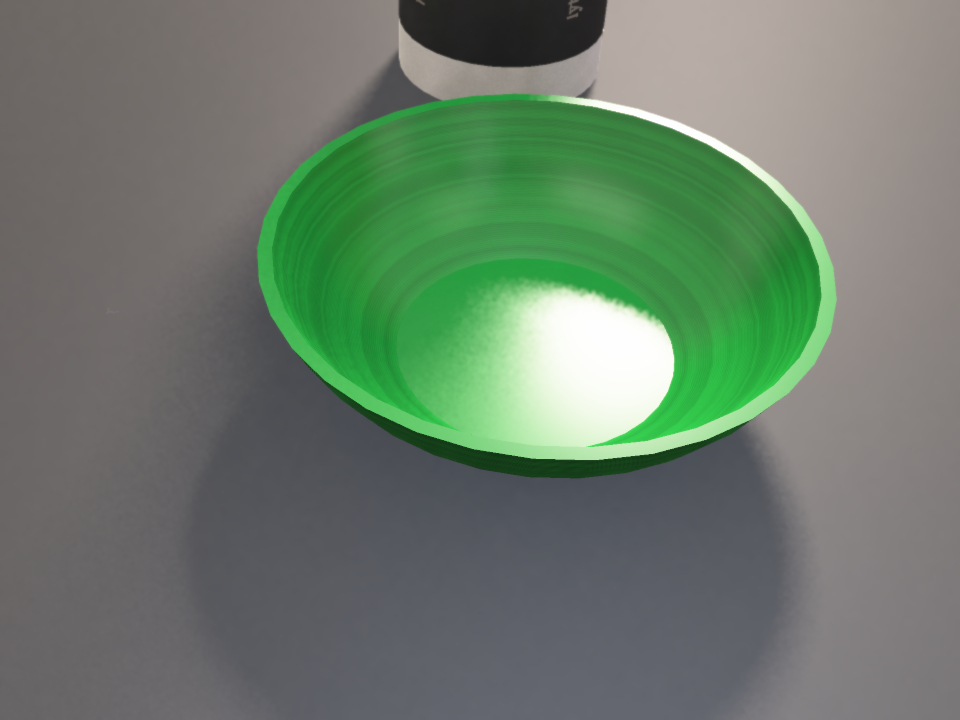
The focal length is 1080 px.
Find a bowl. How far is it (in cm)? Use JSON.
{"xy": [545, 283], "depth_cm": 26.6}
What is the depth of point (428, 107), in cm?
26.5
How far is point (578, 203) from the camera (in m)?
0.274
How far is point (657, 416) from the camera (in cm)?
23.3
